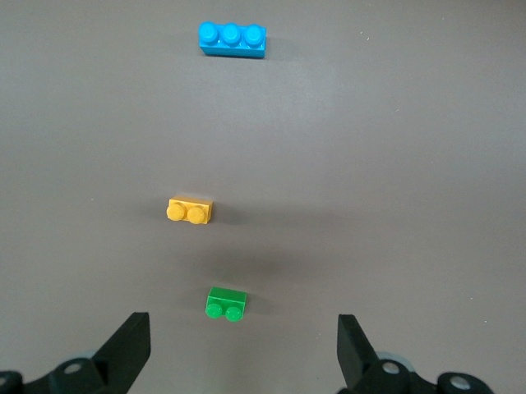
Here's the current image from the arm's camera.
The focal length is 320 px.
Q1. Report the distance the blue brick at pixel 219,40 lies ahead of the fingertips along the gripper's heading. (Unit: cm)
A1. Roughly 31.3cm.

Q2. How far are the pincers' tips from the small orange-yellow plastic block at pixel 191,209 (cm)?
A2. Roughly 34.2cm.

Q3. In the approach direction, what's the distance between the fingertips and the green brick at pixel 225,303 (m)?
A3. Roughly 0.350m.

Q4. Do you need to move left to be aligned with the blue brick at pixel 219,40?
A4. Yes.

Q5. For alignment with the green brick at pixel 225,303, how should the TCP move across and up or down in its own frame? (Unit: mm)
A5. Left: 56mm; down: 139mm.

